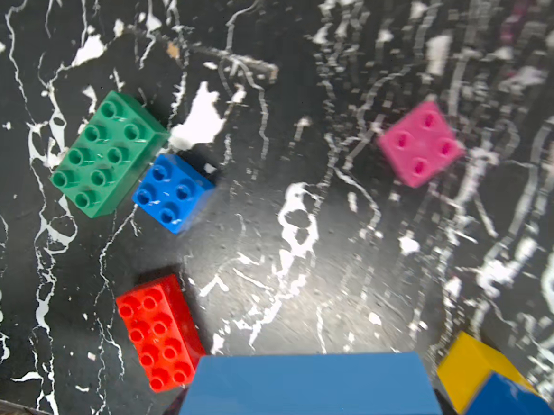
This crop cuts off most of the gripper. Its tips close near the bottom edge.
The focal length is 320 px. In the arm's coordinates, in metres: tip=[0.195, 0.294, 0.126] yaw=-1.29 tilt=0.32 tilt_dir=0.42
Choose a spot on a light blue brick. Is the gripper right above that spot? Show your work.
Light blue brick: at (308, 384)
Where the gripper would land: (317, 403)
Offset right in the picture ≈ -0.002 m
Offset up in the picture ≈ 0.016 m
Picture right, in the arm's axes = (cos(yaw), sin(yaw)) = (cos(-1.29), sin(-1.29)) = (0.277, -0.961)
Picture up, in the arm's axes = (-sin(yaw), cos(yaw)) = (0.961, 0.277)
Move = offset right · picture right + offset up · picture up = -0.002 · (0.277, -0.961) + 0.016 · (0.961, 0.277) = (0.015, 0.006) m
Target = tip + move = (0.195, 0.294) + (0.015, 0.006) = (0.210, 0.300) m
Length of the move = √(0.015² + 0.006²) = 0.016 m
Lined up (within 0.02 m)? 0.016 < 0.02, so yes
